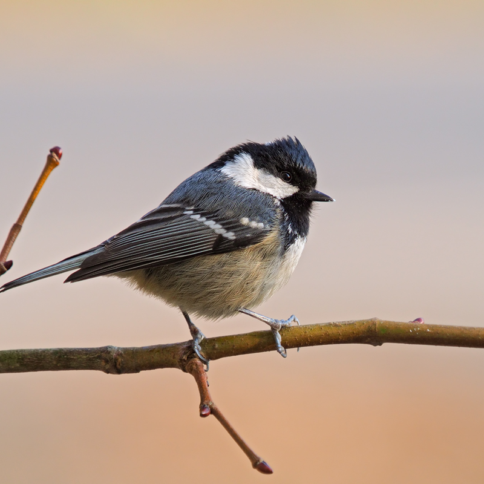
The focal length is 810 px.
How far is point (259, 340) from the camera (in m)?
0.183
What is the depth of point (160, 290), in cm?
23.2
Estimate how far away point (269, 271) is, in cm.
22.9
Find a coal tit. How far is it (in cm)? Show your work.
Pixel: (215, 236)
Edge pixels: (0, 291), (319, 192)
Apparent span = sqrt((319 - 0)^2 + (291 - 192)^2) = 334 px
True span: about 9.6 cm
Distance from the camera = focal length * true span / apparent span = 810 * 9.6 / 334 = 23.3 cm
